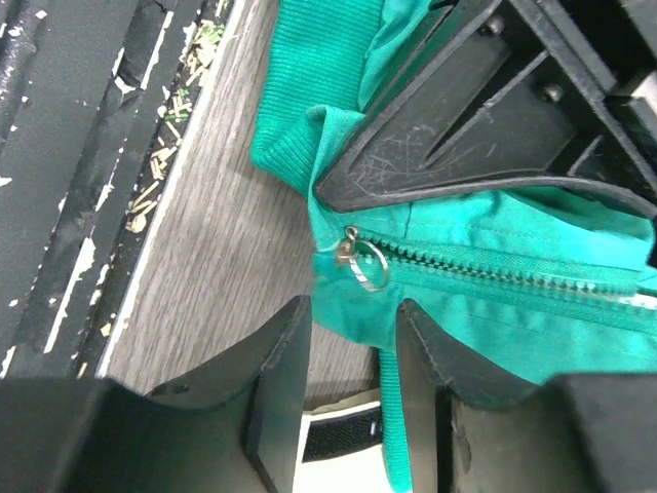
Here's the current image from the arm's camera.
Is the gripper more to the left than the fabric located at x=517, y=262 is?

yes

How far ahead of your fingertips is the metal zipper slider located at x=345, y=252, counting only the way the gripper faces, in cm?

approx. 1.8 cm

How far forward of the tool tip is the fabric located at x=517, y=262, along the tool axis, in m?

approx. 0.008 m

